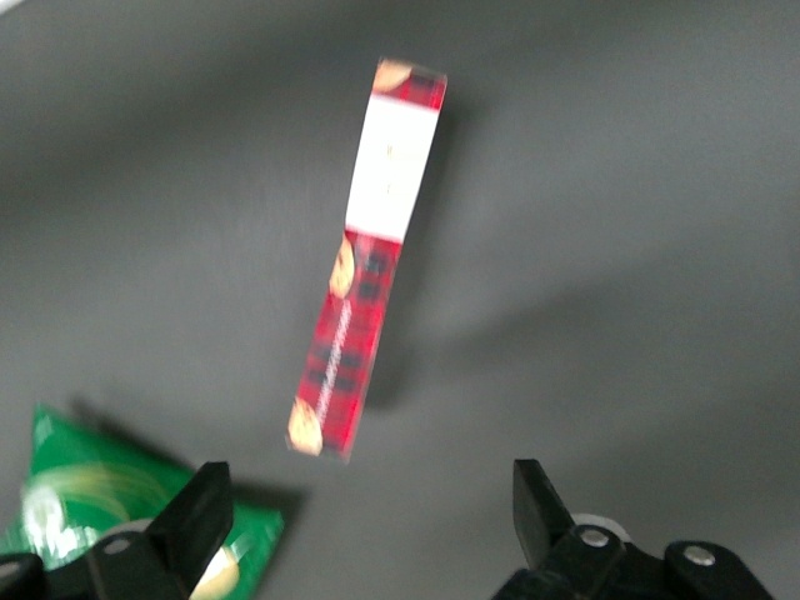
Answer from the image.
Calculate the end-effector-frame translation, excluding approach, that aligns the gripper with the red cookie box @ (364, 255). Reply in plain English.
The alignment correction needed for the red cookie box @ (364, 255) in the gripper's frame is 8mm left and 63mm up.

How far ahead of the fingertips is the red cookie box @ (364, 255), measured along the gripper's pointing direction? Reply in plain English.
The red cookie box @ (364, 255) lies ahead of the gripper tips, along the gripper axis, by 108mm.

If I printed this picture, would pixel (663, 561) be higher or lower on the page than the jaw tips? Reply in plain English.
In the picture, pixel (663, 561) appears lower than the jaw tips.

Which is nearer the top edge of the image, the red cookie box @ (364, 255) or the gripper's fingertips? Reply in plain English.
The red cookie box @ (364, 255) is closer to the top edge than the gripper's fingertips.

